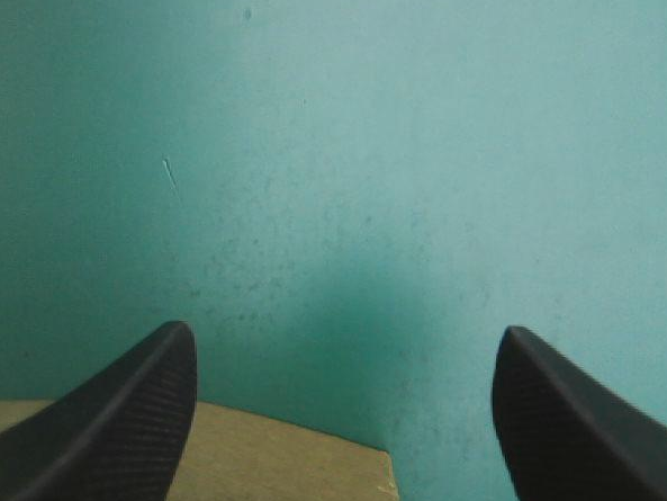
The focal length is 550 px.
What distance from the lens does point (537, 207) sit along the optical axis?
0.275 m

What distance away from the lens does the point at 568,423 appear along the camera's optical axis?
0.293ft

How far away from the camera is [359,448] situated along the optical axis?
0.268 m

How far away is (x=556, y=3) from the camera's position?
0.920ft

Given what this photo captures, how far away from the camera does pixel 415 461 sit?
0.269m

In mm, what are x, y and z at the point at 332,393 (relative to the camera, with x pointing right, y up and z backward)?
(0, -69, -273)

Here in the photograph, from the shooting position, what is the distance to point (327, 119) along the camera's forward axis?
281 millimetres

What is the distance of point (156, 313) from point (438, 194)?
5.96 inches

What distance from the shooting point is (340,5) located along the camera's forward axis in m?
0.284

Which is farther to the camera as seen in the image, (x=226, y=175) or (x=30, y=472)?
(x=226, y=175)

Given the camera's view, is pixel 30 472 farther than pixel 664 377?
No

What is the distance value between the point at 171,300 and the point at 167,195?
0.053 m

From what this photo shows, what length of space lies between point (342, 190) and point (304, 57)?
0.238 feet

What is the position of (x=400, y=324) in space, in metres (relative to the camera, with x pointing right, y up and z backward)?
(0.033, -0.036, -0.274)

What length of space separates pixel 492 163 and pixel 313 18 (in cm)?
11.9

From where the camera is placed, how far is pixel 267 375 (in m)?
0.275

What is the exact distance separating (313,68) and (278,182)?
6.3cm

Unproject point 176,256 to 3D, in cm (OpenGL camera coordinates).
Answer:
(-7.9, -0.3, -28.0)

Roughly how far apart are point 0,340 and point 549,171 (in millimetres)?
283

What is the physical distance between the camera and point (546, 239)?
0.274 m

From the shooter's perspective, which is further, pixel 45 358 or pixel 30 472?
pixel 45 358
